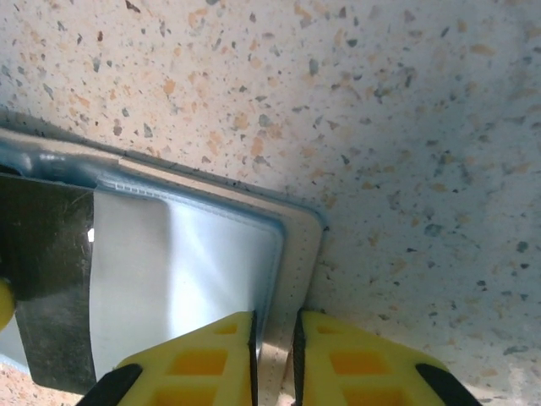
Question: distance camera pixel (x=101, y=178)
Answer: 9.1 centimetres

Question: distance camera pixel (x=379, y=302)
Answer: 8.5 centimetres

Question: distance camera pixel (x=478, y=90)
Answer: 6.2 centimetres

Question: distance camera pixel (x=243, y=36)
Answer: 7.2 centimetres

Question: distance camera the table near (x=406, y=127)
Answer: 6.8 centimetres

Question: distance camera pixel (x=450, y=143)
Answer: 6.7 centimetres

